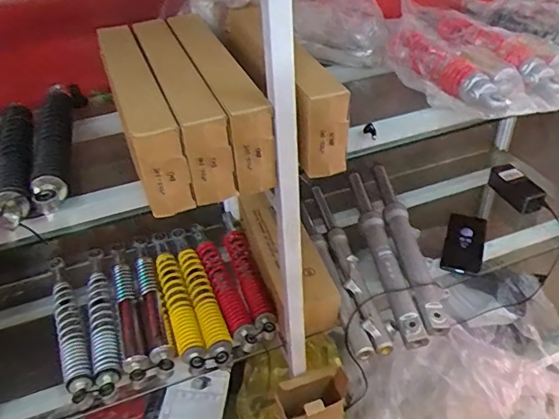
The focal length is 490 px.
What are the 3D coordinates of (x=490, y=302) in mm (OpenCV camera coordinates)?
(500, 220, 1160)

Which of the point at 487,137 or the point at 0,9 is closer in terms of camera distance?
the point at 0,9

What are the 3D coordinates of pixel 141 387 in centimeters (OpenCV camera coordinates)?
(-22.5, 29.1, 80.0)

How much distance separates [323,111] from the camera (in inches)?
22.08

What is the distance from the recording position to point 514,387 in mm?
1068

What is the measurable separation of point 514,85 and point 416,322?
1.311 feet

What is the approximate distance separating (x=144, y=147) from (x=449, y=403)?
0.886m

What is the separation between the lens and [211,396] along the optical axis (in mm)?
1136

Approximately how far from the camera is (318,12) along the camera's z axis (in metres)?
0.823

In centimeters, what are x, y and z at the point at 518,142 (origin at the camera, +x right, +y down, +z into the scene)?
(57.9, -16.3, 118.5)

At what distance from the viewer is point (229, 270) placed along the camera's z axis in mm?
937

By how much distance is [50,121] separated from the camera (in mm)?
779

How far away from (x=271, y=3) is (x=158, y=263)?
2.029 ft

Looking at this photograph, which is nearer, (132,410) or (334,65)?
(334,65)

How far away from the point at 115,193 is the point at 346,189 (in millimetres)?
644

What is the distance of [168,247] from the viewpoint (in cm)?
105.5

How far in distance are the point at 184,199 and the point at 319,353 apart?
68.7 centimetres

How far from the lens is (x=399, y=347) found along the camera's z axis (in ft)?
3.504

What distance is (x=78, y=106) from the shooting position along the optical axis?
2.705 ft

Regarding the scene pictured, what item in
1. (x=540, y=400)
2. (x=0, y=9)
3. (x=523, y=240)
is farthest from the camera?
(x=540, y=400)

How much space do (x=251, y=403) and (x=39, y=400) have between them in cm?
46.6

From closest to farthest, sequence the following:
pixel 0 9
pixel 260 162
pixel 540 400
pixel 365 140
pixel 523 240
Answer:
pixel 260 162 → pixel 365 140 → pixel 0 9 → pixel 523 240 → pixel 540 400
